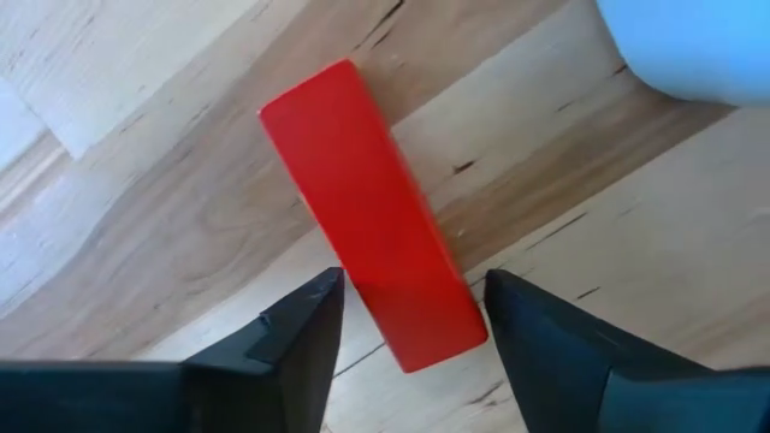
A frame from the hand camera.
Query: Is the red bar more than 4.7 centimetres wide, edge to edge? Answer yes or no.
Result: No.
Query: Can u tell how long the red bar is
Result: Roughly 7.2 centimetres.
